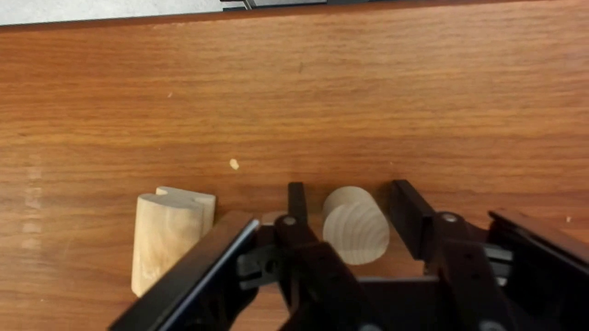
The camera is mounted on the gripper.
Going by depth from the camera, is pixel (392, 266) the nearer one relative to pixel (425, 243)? no
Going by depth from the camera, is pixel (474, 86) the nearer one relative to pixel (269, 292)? yes
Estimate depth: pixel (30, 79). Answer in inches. 7.1
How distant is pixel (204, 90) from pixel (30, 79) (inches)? 3.8
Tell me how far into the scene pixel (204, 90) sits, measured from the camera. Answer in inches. 6.7
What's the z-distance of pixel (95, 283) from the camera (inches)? 7.6
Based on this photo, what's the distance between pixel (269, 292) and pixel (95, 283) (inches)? 3.9
